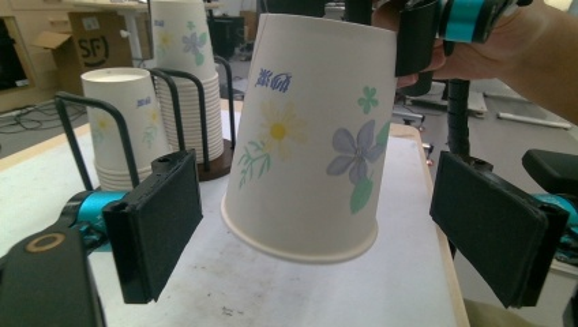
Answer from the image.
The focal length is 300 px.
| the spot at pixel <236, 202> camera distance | 0.116 metres |
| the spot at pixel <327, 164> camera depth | 0.099 metres |
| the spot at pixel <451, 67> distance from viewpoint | 0.216 metres |
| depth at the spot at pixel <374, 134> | 0.102 metres |
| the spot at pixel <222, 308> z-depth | 0.218 metres |
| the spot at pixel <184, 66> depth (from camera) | 0.315 metres |
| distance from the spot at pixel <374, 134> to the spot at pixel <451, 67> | 0.158 metres |
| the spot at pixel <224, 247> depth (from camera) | 0.271 metres |
